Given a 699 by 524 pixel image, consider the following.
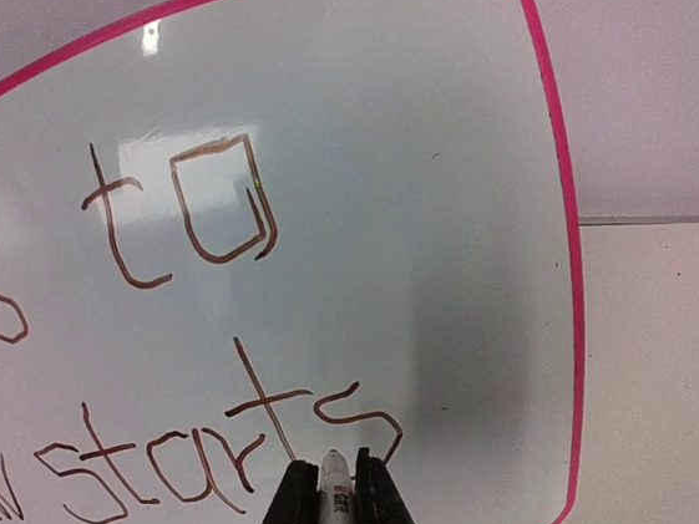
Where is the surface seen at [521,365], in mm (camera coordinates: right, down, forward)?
(75, 45, 174)

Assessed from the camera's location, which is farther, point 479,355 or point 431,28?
point 479,355

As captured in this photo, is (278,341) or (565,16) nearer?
(278,341)

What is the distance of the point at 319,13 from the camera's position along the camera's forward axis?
0.130 metres

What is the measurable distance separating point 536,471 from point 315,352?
13.8 cm

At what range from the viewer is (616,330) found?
0.314 meters

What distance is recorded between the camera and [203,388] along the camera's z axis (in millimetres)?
159

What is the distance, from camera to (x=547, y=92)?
5.74 inches

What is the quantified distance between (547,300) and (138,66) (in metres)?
0.182

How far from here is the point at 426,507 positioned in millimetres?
190

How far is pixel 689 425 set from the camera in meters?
0.237

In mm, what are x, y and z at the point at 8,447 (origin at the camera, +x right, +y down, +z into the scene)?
(-174, 96, 157)

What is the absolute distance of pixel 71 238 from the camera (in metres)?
0.138

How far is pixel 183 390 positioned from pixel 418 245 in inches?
4.25

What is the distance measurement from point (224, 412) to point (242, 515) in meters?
0.065

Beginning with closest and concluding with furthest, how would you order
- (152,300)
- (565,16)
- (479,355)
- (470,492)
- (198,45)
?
1. (198,45)
2. (152,300)
3. (479,355)
4. (470,492)
5. (565,16)

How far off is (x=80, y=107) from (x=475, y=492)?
245 millimetres

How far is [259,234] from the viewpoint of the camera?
0.147 meters

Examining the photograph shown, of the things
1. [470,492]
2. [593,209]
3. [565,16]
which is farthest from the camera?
[593,209]

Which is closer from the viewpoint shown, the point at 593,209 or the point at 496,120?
the point at 496,120

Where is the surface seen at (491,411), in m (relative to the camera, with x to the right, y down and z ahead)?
(0.064, 0.067, 0.178)

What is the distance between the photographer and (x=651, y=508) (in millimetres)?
207

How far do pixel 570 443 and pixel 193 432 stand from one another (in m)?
0.185
